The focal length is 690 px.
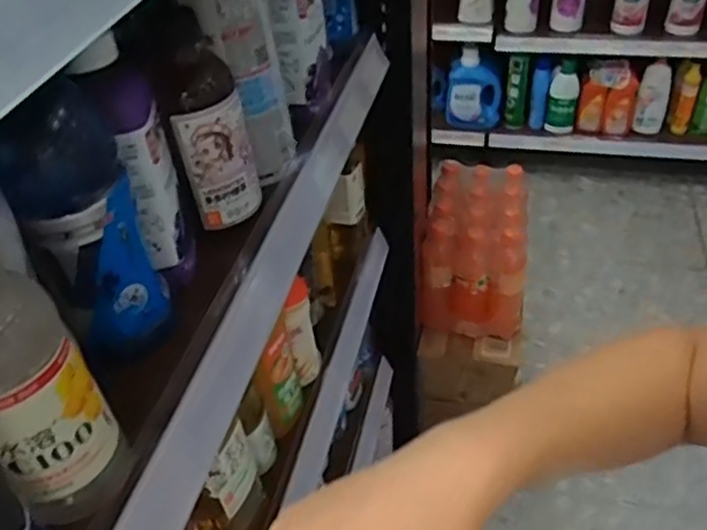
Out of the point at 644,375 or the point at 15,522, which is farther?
the point at 644,375

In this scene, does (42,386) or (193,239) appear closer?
(42,386)

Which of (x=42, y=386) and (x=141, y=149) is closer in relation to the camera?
(x=42, y=386)

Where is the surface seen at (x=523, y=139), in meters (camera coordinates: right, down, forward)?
(0.609, -0.450, 2.463)

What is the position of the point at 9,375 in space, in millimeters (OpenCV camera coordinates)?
(-158, 51, 318)

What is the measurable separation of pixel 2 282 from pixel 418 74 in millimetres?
1052

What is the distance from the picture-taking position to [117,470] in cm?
39.1

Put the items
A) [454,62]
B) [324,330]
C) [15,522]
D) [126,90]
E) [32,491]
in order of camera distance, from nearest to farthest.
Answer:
[15,522]
[32,491]
[126,90]
[324,330]
[454,62]

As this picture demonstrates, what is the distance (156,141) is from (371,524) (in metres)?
0.29

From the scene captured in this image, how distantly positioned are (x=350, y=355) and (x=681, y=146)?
170.5 cm

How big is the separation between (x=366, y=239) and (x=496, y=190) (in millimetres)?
364

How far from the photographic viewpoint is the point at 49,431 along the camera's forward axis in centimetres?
33.2

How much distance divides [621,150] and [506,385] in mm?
1386

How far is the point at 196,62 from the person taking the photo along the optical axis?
1.600 ft

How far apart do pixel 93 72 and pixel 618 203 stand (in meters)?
2.27

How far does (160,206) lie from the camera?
467 millimetres

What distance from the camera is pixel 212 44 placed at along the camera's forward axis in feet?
1.68

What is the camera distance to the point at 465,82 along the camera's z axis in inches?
96.65

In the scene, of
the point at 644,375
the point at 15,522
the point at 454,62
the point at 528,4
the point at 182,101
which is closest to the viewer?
the point at 15,522

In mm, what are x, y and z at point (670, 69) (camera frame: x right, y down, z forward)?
(992, -612, 2137)

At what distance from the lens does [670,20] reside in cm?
200.3

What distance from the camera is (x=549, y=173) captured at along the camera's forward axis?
2.47m

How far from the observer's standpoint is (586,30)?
84.85 inches
